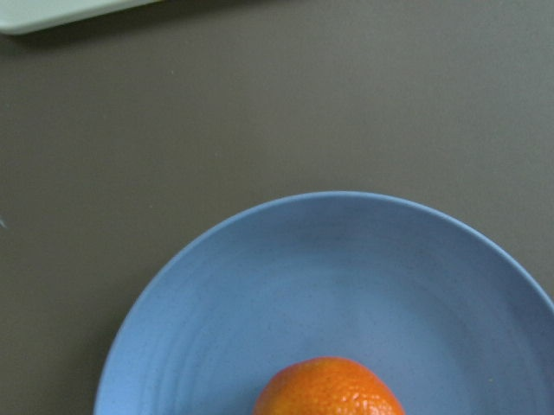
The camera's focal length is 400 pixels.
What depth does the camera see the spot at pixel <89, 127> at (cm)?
23.4

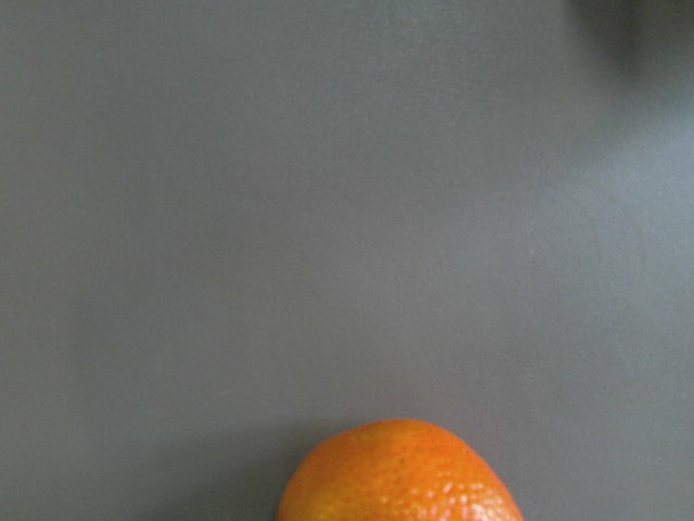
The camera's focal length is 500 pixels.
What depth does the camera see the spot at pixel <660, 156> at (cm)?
17.3

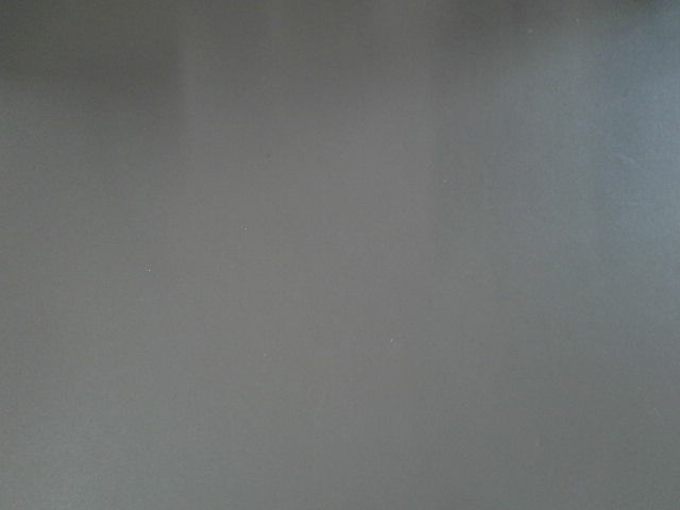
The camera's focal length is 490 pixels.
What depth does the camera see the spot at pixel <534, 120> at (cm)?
30.7

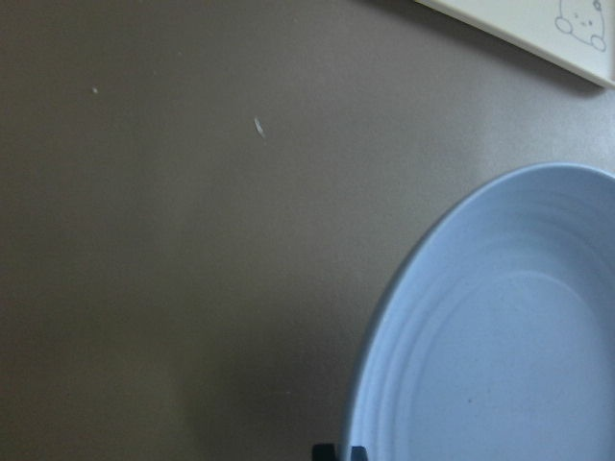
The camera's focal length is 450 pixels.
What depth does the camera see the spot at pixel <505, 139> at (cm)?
31.7

